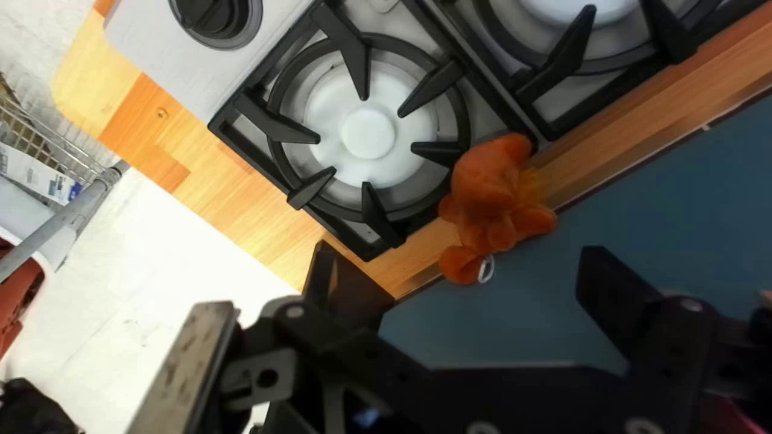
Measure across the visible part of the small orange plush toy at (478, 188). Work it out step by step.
Real span ~ 5.1 cm
Endpoints: (466, 153), (501, 251)
Span in pixels = sqrt((501 - 466)**2 + (251 - 153)**2) = 104 px
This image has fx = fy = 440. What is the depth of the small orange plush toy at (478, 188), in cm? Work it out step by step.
Distance = focal length * real span / span in pixels = 440 * 5.1 / 104 = 21.6 cm
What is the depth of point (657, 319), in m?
0.107
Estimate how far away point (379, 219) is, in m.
0.272
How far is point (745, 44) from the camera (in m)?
0.217
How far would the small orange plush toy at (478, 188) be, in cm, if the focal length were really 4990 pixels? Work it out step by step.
Distance = focal length * real span / span in pixels = 4990 * 5.1 / 104 = 244.7 cm
